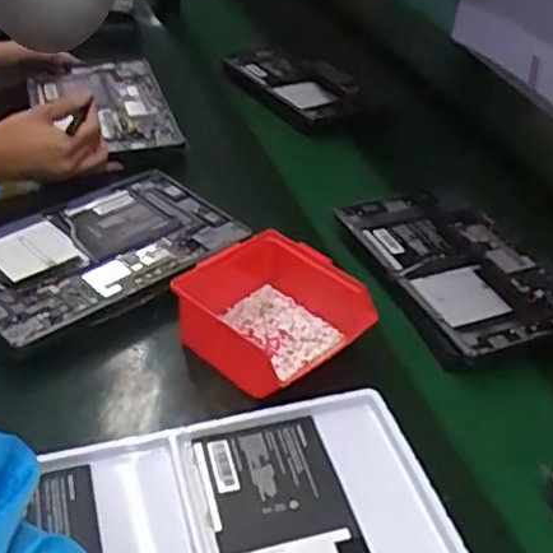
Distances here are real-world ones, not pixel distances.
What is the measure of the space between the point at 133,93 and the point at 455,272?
1.648 feet

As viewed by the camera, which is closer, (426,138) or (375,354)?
(375,354)

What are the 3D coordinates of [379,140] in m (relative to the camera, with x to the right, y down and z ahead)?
(0.148, -0.196, 1.049)

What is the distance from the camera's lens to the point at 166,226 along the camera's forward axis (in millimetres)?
736

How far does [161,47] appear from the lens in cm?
119.5

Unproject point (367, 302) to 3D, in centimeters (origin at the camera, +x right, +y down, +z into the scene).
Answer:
(7.7, 2.2, 61.1)

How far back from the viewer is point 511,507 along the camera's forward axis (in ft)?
1.68

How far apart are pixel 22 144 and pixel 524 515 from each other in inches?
24.13

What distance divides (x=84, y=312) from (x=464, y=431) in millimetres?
327

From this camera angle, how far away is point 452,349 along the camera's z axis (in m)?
0.64

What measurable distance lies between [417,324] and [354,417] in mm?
155

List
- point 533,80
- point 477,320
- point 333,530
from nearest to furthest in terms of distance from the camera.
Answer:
point 333,530 → point 477,320 → point 533,80

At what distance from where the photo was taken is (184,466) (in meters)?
0.51

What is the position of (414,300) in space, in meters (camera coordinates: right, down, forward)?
(0.131, 0.022, 0.684)

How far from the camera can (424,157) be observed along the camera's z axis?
3.279 feet

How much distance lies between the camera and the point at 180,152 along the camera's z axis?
2.935ft

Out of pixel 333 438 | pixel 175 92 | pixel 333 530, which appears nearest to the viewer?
pixel 333 530

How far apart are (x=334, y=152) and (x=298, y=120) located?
8.0cm

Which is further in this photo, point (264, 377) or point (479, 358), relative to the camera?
point (479, 358)

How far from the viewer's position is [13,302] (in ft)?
2.07

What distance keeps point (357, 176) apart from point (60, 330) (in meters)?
0.46

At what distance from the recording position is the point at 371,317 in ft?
2.02

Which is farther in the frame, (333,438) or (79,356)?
(79,356)
